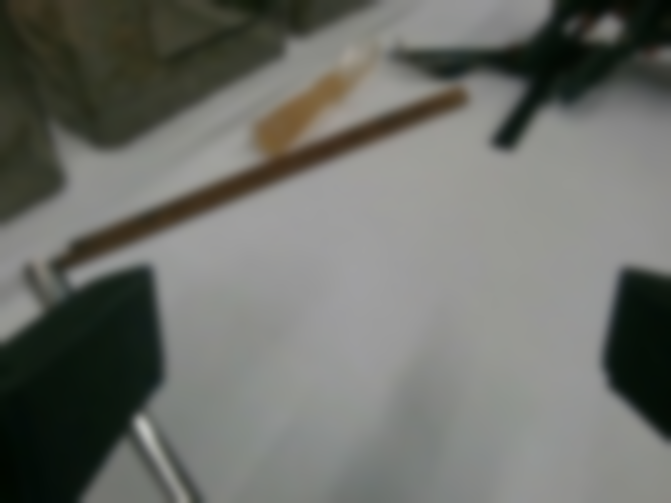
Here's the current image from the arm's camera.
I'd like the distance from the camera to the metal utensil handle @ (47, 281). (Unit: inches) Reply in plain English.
Maybe 6.5 inches.
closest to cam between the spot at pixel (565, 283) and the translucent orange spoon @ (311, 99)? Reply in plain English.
I'd say the spot at pixel (565, 283).
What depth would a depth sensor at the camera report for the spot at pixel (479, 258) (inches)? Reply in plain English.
The depth is 8.0 inches.
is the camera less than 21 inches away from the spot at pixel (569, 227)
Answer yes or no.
yes
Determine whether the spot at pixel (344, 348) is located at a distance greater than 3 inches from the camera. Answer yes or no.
yes
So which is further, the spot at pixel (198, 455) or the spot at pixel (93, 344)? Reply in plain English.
That's the spot at pixel (198, 455).
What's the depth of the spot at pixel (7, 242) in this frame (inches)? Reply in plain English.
That's 6.8 inches.
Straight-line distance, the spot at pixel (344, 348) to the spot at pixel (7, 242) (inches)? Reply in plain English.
I'd say 5.3 inches.
